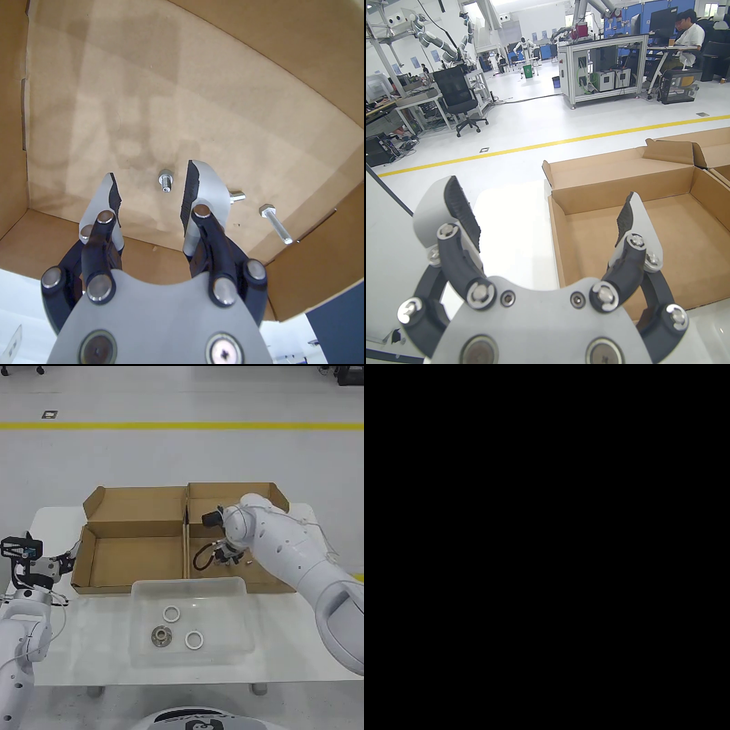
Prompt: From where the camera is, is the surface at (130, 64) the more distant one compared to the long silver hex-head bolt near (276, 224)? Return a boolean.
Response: false

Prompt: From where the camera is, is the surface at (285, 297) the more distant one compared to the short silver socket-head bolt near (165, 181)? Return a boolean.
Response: true

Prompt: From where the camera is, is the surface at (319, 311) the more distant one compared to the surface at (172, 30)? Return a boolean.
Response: true

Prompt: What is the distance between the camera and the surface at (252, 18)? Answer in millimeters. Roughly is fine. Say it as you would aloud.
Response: seventy-eight millimetres

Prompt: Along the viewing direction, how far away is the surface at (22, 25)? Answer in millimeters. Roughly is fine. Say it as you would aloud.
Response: seventy-five millimetres

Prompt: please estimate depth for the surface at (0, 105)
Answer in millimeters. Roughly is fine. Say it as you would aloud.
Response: eighty-six millimetres

